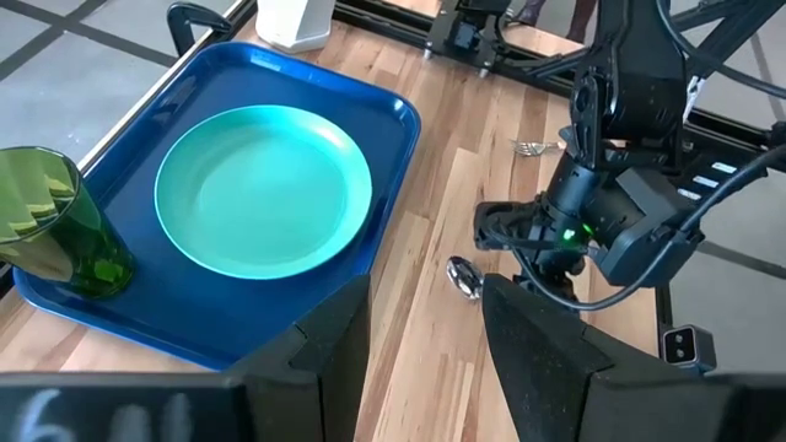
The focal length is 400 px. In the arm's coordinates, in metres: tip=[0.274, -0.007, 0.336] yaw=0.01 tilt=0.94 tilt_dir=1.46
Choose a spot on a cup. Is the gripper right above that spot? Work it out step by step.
Cup: at (62, 243)
Where the gripper would land: (351, 430)
Error right in the picture ≈ -0.252 m
Error up in the picture ≈ 0.119 m
Picture right, in the arm's axes = (cos(yaw), sin(yaw)) = (cos(0.01), sin(0.01)) = (1.000, 0.010)
Picture up, in the arm's axes = (-sin(yaw), cos(yaw)) = (-0.010, 1.000)
Move = error right × picture right + error up × picture up = -0.252 × (1.000, 0.010) + 0.119 × (-0.010, 1.000) = (-0.253, 0.116) m
Goal = tip + move = (0.274, -0.007) + (-0.253, 0.116) = (0.021, 0.109) m
Distance to move = √((-0.253)² + 0.116²) = 0.278 m
Lined up (within 0.02 m)? 0.278 ≥ 0.02, so no
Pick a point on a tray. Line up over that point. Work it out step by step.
Tray: at (192, 312)
Where the gripper would land: (351, 430)
Error right in the picture ≈ -0.181 m
Error up in the picture ≈ 0.112 m
Picture right, in the arm's axes = (cos(yaw), sin(yaw)) = (cos(0.01), sin(0.01)) = (1.000, 0.010)
Picture up, in the arm's axes = (-sin(yaw), cos(yaw)) = (-0.010, 1.000)
Move = error right × picture right + error up × picture up = -0.181 × (1.000, 0.010) + 0.112 × (-0.010, 1.000) = (-0.182, 0.110) m
Goal = tip + move = (0.274, -0.007) + (-0.182, 0.110) = (0.092, 0.103) m
Distance to move = √((-0.182)² + 0.110²) = 0.213 m
Lined up before the move (within 0.02 m)? 0.213 ≥ 0.02, so no
